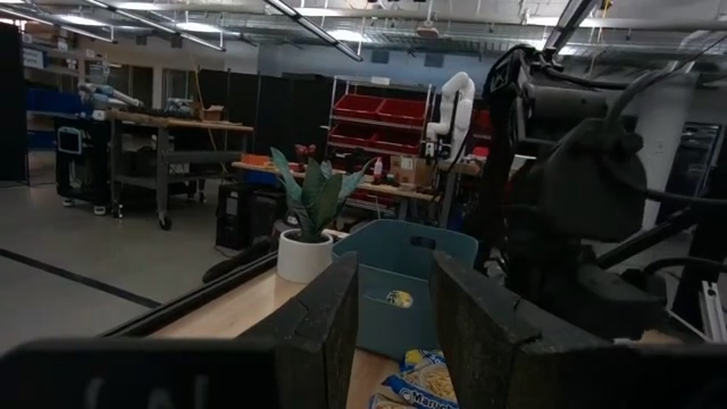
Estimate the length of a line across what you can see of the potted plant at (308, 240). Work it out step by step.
Real size ≈ 21.3 cm
Opposite edges: (302, 282), (319, 165)
Size in the image = √((319 − 302)² + (282 − 165)²) = 118 px
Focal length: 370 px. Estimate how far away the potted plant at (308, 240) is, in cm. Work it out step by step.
Distance = focal length × real size / size in the image = 370 × 21.3 / 118 = 66.8 cm
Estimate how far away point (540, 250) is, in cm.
28.8
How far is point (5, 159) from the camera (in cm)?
374.0
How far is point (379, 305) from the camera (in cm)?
44.0
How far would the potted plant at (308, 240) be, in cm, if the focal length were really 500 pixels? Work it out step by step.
Distance = focal length × real size / size in the image = 500 × 21.3 / 118 = 90.3 cm
